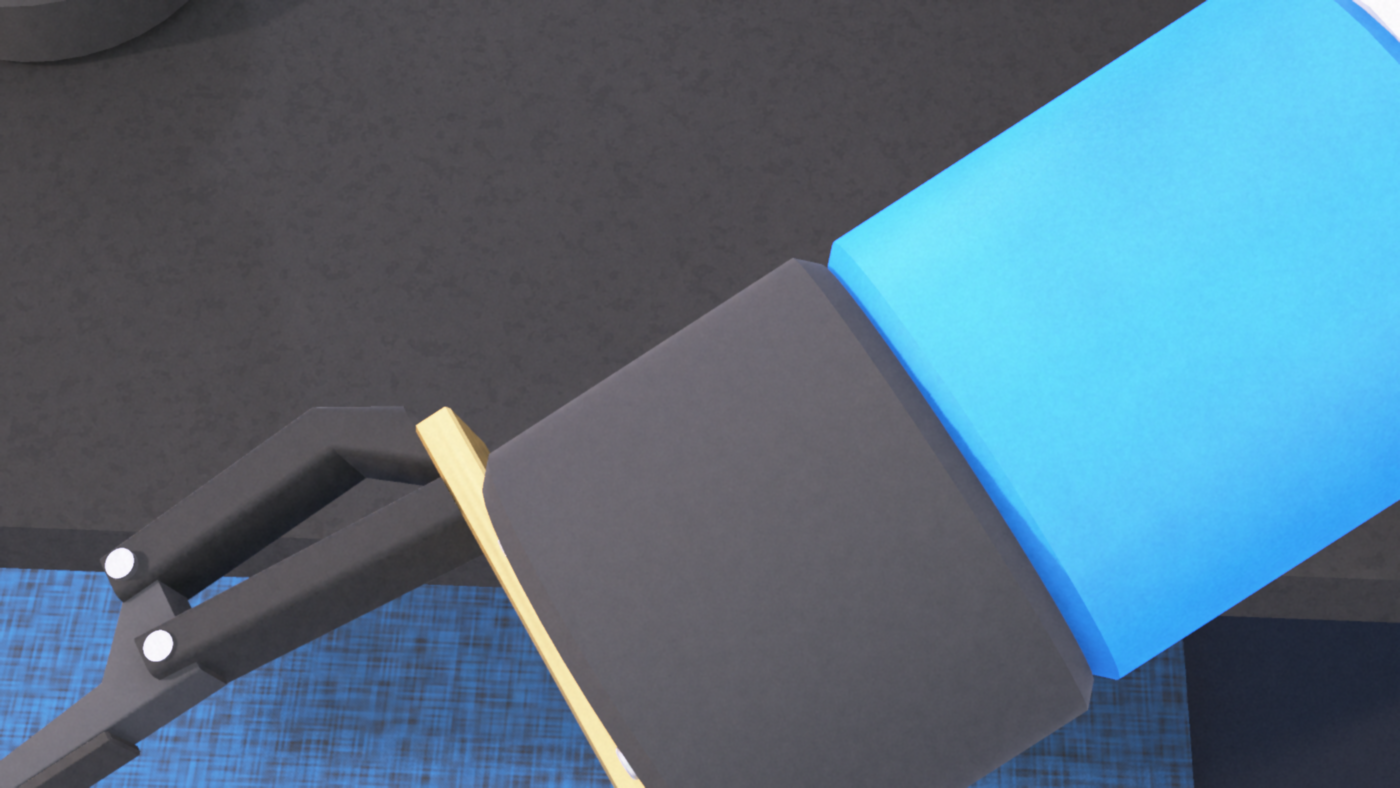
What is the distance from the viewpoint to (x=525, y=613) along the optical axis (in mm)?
317

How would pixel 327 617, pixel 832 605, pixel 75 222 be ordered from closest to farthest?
1. pixel 832 605
2. pixel 327 617
3. pixel 75 222

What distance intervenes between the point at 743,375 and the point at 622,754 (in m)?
0.05

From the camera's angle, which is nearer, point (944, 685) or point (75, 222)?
point (944, 685)

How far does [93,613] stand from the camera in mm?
1347

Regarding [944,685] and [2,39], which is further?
[2,39]

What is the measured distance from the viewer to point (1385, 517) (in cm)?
67.8

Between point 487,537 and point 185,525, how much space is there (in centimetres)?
4.8

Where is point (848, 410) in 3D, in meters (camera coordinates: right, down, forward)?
(0.018, 0.002, 0.284)

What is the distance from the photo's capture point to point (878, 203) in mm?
745

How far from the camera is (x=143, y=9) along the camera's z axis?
0.78 metres

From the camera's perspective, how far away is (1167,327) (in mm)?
281

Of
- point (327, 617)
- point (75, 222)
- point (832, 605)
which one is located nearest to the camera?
point (832, 605)

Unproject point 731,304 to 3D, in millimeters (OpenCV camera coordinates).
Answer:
(4, -12, 309)

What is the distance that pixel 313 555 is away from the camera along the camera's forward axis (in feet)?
1.08

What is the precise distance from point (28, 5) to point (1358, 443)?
0.57 metres

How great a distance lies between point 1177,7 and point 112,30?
36.2cm

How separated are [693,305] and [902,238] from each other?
42.5cm

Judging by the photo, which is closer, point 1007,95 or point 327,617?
point 327,617

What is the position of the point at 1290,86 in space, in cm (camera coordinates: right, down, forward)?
(7.4, -3.8, 28.7)

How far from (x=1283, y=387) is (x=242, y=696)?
1.10 meters

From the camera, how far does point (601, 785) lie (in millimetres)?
1284

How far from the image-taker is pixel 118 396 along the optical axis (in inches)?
27.82
